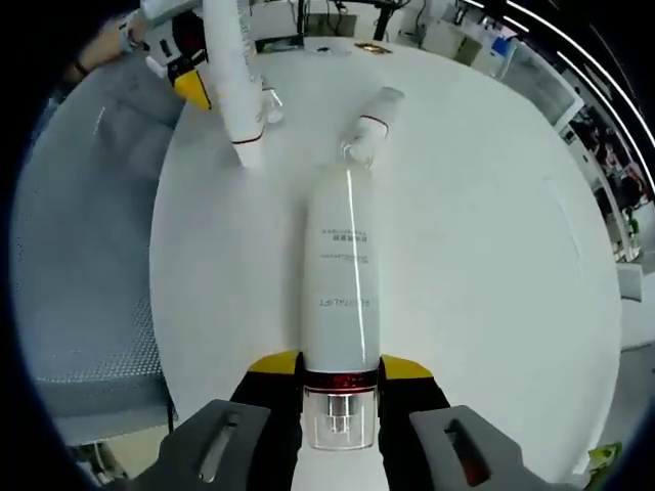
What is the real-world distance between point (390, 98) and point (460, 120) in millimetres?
146

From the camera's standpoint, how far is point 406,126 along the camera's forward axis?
0.205m

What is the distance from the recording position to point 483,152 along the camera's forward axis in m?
0.218

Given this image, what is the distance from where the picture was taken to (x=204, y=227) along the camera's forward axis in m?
0.142

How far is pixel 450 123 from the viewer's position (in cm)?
22.6

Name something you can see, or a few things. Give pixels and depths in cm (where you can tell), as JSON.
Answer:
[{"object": "small clear bottle", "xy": [369, 122]}, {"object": "white table", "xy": [481, 257], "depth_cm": 16.7}, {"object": "grey mesh chair", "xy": [83, 257]}, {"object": "large white bottle", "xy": [343, 286], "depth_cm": 9.9}]

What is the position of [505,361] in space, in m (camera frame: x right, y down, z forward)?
(0.154, 0.100, 0.141)

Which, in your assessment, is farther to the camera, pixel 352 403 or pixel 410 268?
pixel 410 268

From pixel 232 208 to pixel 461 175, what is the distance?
221 millimetres

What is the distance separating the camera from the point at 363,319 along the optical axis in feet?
0.315

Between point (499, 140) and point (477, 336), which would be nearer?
point (477, 336)

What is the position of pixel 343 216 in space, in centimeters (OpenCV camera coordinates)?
(0.1, -2.0, 11.1)

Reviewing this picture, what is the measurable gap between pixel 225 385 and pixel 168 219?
0.140 metres

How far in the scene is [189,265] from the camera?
0.433 feet

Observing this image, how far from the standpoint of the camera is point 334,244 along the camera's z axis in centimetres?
10.6

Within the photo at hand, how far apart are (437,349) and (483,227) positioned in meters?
0.125

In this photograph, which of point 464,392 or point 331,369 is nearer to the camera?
point 331,369

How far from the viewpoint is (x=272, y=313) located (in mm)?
132
